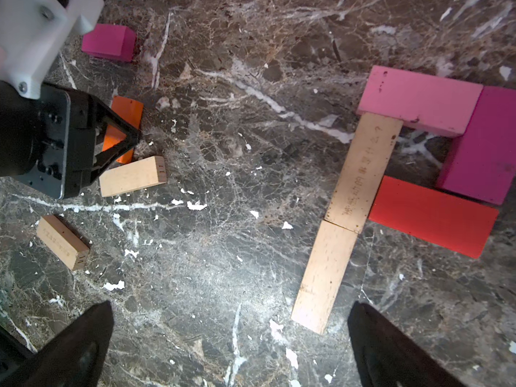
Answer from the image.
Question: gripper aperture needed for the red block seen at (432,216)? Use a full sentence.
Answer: The true width of the red block seen at (432,216) is 0.030 m.

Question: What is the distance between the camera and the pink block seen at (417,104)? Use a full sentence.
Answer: From the lens, the pink block seen at (417,104) is about 0.154 m away.

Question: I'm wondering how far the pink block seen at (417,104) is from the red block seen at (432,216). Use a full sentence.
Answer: From the red block seen at (432,216) to the pink block seen at (417,104) it is 0.066 m.

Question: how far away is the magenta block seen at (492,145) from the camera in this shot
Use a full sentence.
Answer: Along the camera's viewing axis, the magenta block seen at (492,145) is 0.140 m out.

